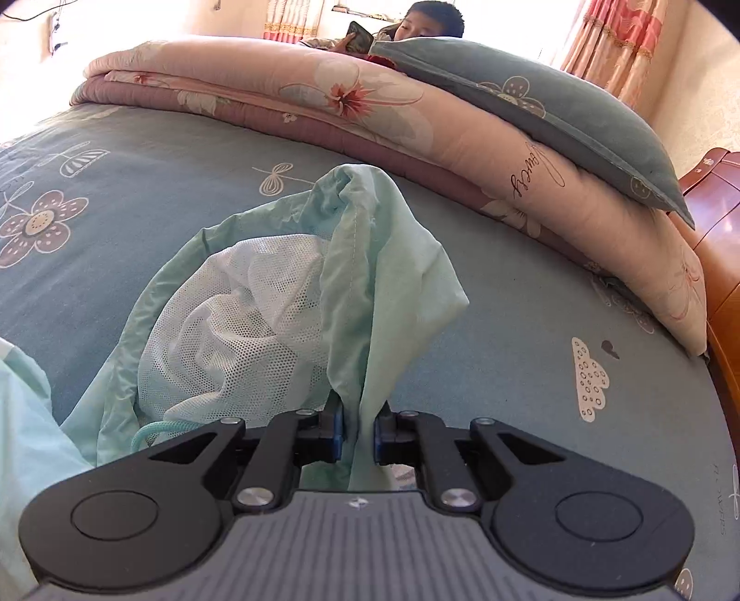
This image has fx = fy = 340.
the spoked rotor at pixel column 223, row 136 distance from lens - Not visible.
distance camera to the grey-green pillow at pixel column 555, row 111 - 48cm.
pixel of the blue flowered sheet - column 532, row 324
